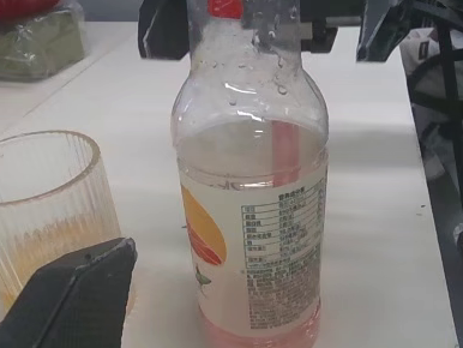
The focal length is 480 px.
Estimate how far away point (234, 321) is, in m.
0.22
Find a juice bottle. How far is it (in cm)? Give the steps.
Pixel: (248, 126)
Edge pixels: (174, 142), (325, 142)
Size in the image = 325 - 174 = 151 px
Real size: about 5.8 cm
Distance from the camera = focal length * real size / size in the image = 480 * 5.8 / 151 = 18.4 cm
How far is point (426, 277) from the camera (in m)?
0.27
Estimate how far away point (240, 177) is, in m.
0.17
